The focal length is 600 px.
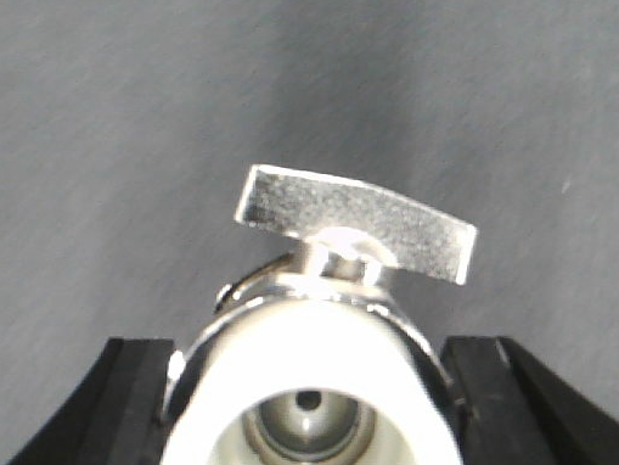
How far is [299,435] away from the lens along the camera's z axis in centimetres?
11.2

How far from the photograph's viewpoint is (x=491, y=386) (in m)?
0.102

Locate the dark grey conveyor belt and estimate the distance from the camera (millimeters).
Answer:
(67, 129), 246 millimeters

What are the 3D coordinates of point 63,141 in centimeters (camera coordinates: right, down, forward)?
(-10.0, -3.7, 24.6)

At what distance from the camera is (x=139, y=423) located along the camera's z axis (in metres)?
0.095

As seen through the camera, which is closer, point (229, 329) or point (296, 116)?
point (229, 329)

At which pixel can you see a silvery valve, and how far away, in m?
(321, 313), 0.106 m

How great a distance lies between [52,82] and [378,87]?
0.134 metres

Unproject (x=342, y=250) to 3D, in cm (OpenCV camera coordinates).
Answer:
(0.7, 0.4, 12.7)

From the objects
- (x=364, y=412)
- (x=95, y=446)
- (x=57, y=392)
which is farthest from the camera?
(x=57, y=392)

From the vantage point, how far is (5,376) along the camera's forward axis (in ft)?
0.776

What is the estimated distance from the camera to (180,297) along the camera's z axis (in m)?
0.245

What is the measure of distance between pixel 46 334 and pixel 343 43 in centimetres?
16.7

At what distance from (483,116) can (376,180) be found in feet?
0.166

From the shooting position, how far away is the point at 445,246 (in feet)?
0.471

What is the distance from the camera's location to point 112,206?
0.244 meters

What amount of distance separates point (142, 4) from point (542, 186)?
0.584 feet

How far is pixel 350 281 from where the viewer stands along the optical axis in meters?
0.121

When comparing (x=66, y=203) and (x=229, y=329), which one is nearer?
(x=229, y=329)
